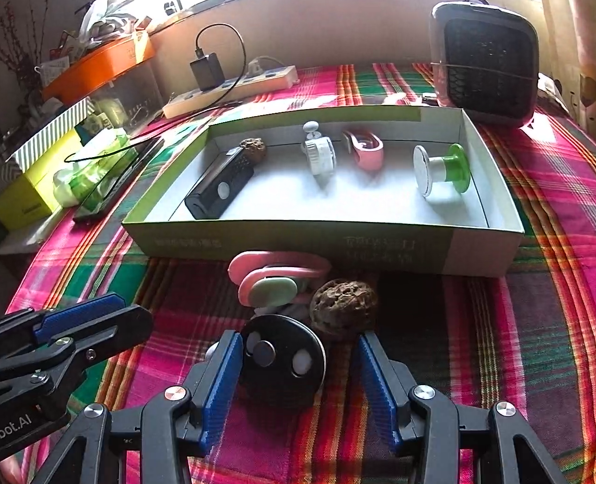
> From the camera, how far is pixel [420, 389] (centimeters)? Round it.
~7 cm
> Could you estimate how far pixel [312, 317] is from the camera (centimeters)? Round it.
~12 cm
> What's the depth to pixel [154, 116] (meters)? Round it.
~0.54 m
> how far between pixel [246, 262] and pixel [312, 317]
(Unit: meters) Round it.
~0.04 m
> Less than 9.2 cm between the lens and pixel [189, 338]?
no
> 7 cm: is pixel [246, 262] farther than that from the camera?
yes
